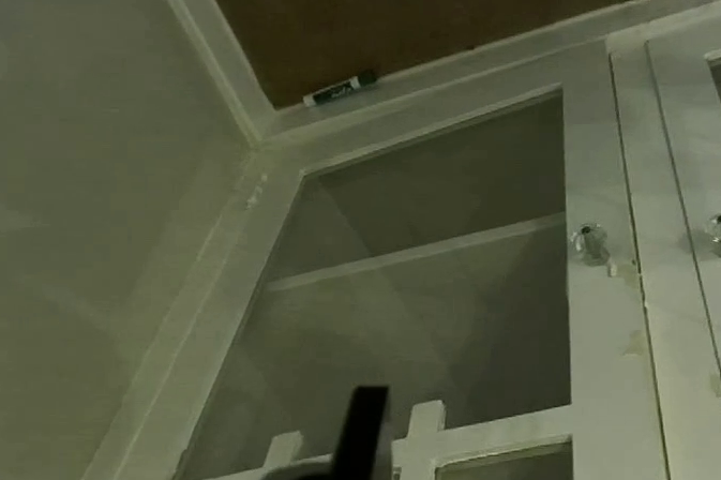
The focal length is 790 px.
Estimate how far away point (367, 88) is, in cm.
112.5
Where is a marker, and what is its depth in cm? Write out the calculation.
Position in the image: (364, 80)
Opposite edges: (306, 104), (376, 75)
Size in pixels = √((376 − 306)² + (104 − 75)²) = 76 px
Physical size ≈ 11.2 cm
Depth = focal length × physical size ÷ size in pixels = 790 × 11.2 ÷ 76 = 116.4 cm
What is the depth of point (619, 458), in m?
0.508
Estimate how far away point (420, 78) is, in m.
1.095
